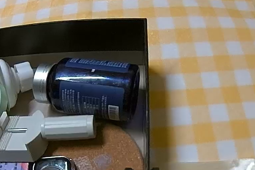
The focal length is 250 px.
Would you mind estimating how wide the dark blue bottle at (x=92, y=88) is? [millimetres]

47 mm

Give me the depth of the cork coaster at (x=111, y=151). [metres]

0.214 m

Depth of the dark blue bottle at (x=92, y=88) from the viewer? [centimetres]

19.7 cm

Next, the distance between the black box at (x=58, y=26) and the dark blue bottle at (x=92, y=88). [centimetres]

7.3 cm

